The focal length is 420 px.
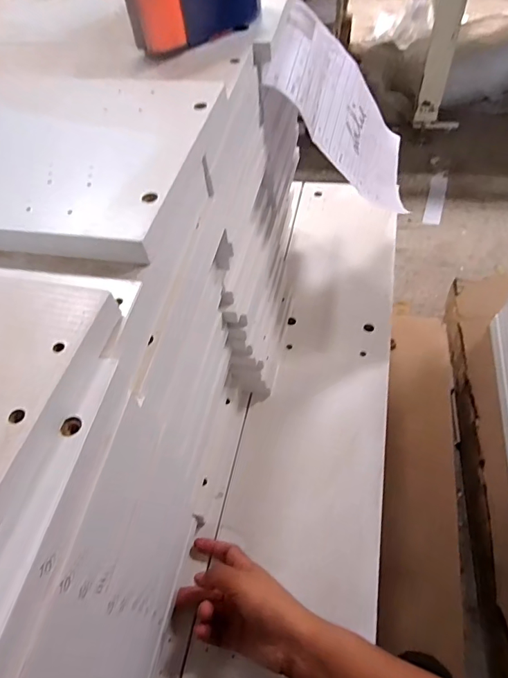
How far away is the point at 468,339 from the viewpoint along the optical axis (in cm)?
92.5

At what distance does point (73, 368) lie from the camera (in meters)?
0.176

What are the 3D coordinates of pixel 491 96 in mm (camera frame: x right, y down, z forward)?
(945, -954, 1723)

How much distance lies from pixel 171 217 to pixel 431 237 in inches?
49.74

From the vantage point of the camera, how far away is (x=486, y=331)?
90.7cm

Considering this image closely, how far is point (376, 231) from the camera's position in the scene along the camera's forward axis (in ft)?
2.246

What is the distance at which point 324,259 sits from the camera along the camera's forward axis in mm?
653

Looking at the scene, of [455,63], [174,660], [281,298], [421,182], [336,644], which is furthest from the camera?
[455,63]

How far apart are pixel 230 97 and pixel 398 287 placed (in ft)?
3.169

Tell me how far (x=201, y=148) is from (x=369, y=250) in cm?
42.7

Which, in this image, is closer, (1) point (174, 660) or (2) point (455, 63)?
(1) point (174, 660)

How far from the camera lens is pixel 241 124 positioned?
363 mm

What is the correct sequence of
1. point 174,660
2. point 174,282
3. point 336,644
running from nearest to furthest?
point 174,282 → point 336,644 → point 174,660

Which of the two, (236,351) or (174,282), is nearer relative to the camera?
(174,282)

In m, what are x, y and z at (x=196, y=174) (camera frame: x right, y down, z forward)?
(-0.036, -0.104, 0.282)

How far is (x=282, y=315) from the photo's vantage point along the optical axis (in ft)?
1.869

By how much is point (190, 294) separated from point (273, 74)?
0.853ft

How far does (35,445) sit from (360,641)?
0.279 meters

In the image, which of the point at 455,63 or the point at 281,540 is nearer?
the point at 281,540

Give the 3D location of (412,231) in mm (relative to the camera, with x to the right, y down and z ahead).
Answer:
(505, -338, 1361)

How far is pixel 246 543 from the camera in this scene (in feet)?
1.372

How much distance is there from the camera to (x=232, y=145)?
0.347 metres

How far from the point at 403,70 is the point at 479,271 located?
0.970 m
